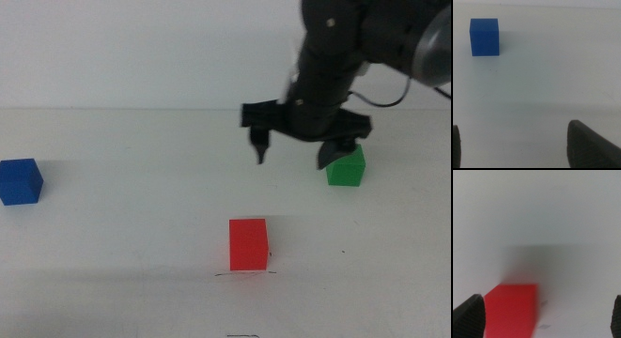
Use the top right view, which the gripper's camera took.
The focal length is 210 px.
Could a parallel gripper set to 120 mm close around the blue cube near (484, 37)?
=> Yep
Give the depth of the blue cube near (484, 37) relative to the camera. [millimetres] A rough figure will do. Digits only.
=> 369
